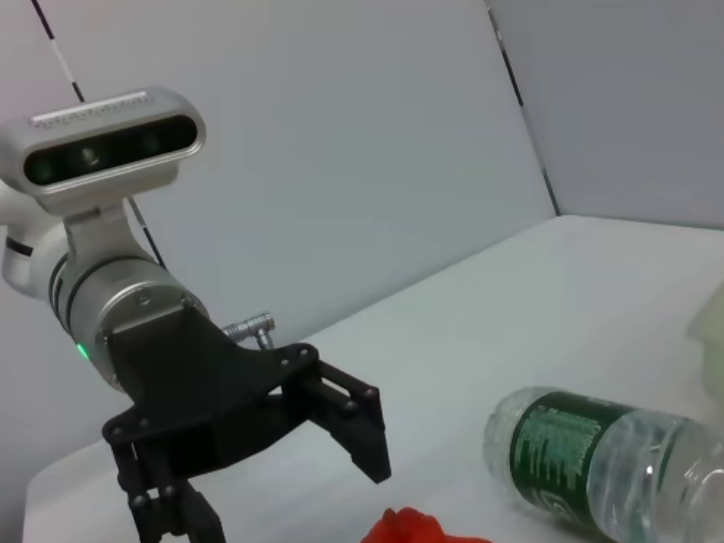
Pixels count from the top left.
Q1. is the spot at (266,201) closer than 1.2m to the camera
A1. Yes

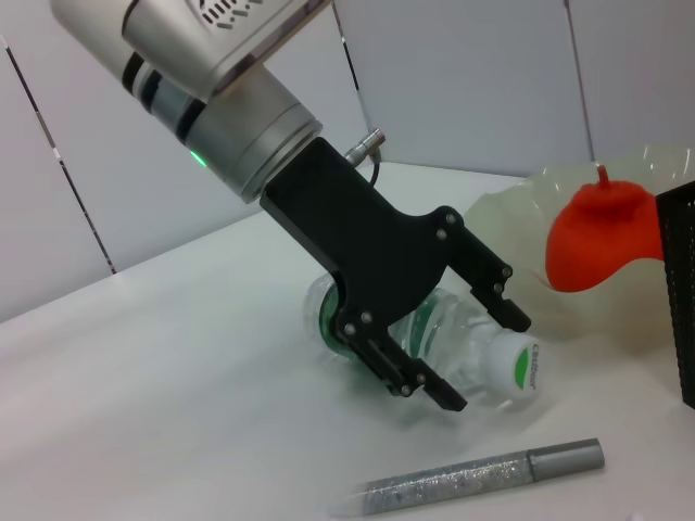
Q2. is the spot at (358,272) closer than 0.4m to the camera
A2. Yes

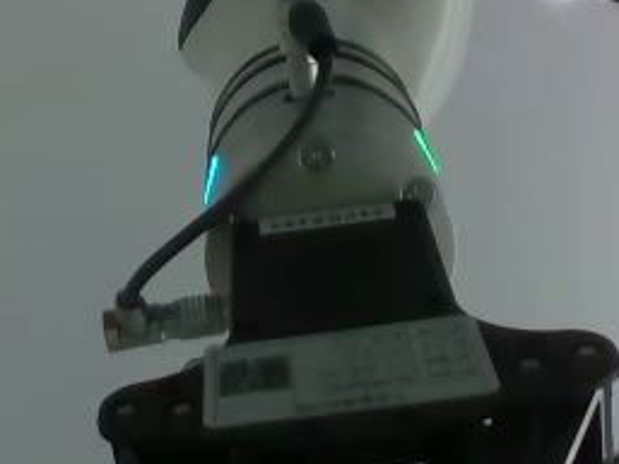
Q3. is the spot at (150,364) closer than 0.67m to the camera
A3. No

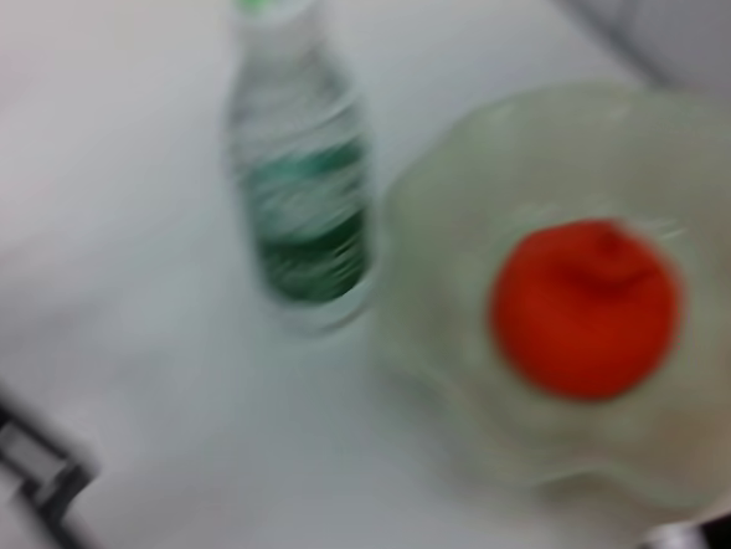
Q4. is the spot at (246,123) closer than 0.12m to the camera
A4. No

